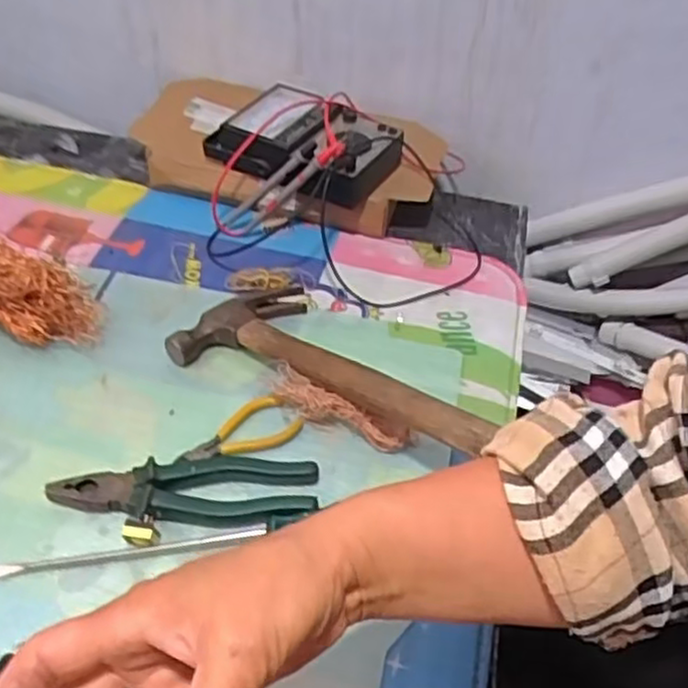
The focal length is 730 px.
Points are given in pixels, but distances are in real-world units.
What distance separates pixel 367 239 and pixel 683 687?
0.503m

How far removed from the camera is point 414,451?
58.3 centimetres

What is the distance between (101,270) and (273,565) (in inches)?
19.13

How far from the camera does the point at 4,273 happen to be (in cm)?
61.9

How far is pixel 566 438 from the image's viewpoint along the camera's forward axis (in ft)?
1.058

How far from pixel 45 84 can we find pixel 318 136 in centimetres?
41.9

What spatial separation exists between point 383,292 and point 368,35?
1.019ft

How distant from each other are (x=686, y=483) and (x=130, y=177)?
2.254 ft

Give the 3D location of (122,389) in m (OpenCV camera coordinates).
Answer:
(-0.185, 0.038, 0.607)

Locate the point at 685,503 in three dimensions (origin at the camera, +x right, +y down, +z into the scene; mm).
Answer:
(143, 67, 307)

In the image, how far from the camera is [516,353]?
676 mm

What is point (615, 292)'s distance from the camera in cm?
90.0

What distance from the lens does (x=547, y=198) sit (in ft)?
3.132

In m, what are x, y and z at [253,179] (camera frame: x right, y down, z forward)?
(-0.091, -0.165, 0.741)

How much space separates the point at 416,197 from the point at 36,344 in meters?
0.393

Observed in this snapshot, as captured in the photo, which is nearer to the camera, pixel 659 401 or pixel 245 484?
pixel 659 401

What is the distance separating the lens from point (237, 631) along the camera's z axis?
266 mm

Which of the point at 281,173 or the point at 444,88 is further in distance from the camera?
the point at 444,88

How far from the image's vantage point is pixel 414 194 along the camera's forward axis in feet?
2.476

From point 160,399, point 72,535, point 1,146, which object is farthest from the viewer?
point 1,146

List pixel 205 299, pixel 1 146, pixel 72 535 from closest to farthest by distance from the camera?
pixel 72 535 → pixel 205 299 → pixel 1 146

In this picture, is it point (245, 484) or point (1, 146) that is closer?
point (245, 484)

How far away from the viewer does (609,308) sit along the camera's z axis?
91.7 cm
